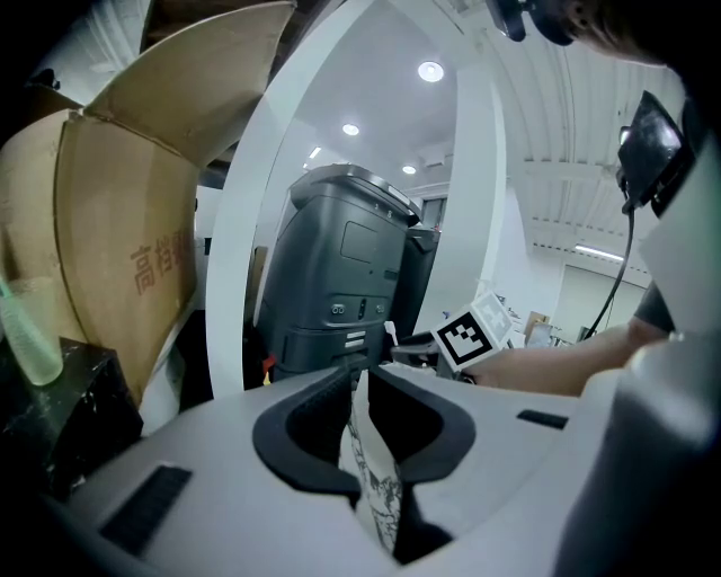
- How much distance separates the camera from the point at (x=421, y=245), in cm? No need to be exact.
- 102 centimeters
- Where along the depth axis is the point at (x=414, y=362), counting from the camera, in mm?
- 258 millimeters
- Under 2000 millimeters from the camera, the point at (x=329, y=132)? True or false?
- False
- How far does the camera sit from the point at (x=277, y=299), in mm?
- 612 millimeters
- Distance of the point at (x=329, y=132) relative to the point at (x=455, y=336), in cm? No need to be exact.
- 662 centimeters
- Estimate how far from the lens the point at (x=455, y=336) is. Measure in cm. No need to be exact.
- 19 centimeters
